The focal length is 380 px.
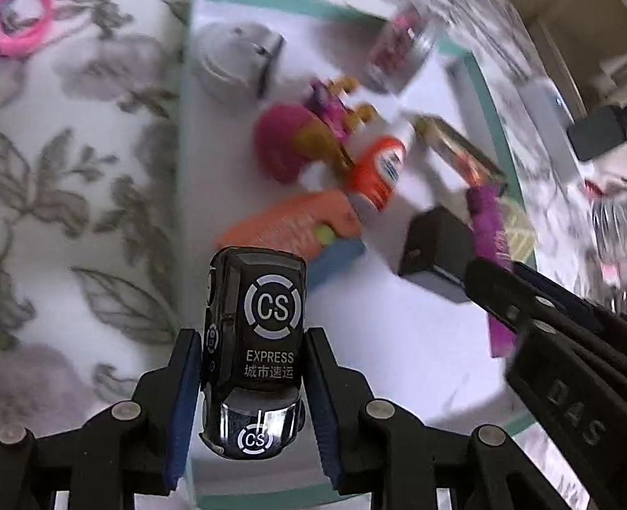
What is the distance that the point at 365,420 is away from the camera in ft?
0.254

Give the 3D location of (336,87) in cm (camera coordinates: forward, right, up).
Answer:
(20.9, 1.7, 9.8)

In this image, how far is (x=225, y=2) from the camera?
0.208 meters

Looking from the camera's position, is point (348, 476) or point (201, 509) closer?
point (348, 476)

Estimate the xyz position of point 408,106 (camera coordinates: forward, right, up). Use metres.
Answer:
(0.261, 0.074, 0.108)

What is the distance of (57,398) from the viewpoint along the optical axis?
140mm

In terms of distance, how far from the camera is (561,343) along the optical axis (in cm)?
8.1

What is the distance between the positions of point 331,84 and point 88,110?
14.2 cm

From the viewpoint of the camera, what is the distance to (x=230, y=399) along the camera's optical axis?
0.350 feet

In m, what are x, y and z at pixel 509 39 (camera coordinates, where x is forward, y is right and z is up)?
(0.382, 0.265, 0.264)

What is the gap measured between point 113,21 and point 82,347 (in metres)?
0.208

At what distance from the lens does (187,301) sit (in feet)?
0.569

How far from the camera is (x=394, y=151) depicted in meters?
0.215

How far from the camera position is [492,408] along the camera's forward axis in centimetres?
23.1

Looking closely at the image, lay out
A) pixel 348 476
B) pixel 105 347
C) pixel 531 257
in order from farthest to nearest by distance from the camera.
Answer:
pixel 531 257 > pixel 105 347 > pixel 348 476

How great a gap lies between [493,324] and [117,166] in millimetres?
198

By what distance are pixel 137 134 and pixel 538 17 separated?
0.651 metres

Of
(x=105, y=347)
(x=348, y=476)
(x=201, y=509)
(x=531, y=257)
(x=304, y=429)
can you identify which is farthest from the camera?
(x=531, y=257)

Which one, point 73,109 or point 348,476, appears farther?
point 73,109

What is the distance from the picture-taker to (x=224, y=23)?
0.211 meters

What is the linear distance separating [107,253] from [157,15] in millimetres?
170

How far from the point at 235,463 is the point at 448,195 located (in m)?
0.213

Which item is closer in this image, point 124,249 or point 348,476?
point 348,476
